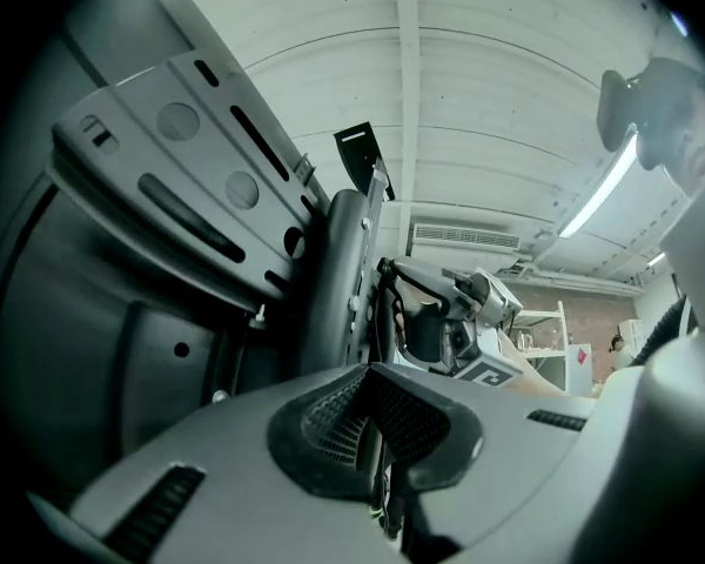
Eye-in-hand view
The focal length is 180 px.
the pole at [334, 288] depth from viewpoint: 0.15 metres
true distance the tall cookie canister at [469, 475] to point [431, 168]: not found
depth order point [343, 190] vs point [437, 208] - farther: point [437, 208]
